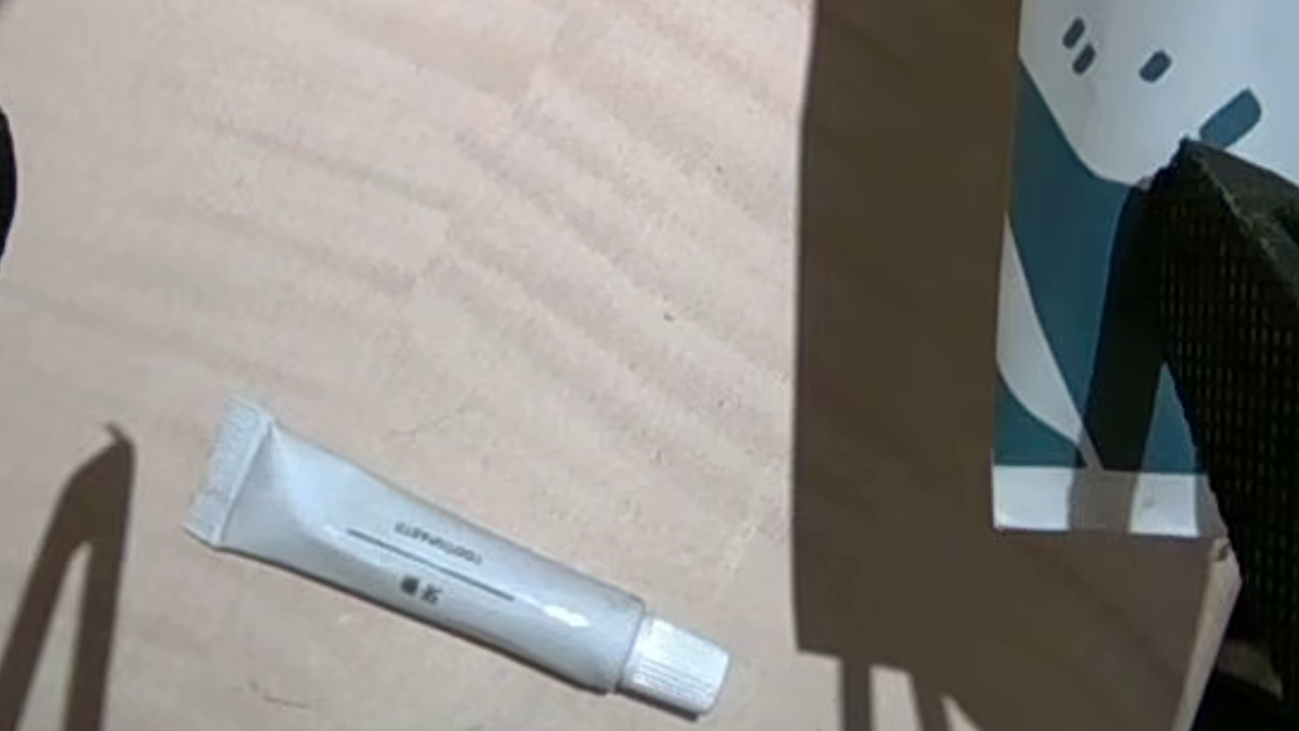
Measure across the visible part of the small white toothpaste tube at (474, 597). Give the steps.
Real size ≈ 7.2 cm
Endpoints: (209, 465), (705, 712)
Size in pixels = √((705 − 209)² + (712 − 465)²) = 554 px
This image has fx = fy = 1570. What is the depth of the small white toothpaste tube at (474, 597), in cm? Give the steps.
Distance = focal length × real size / size in pixels = 1570 × 7.2 / 554 = 20.4 cm
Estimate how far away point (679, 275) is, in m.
0.23
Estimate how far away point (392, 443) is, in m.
0.22
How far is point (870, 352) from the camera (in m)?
0.22
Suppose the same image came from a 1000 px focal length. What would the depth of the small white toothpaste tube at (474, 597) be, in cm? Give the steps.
Distance = focal length × real size / size in pixels = 1000 × 7.2 / 554 = 13.0 cm
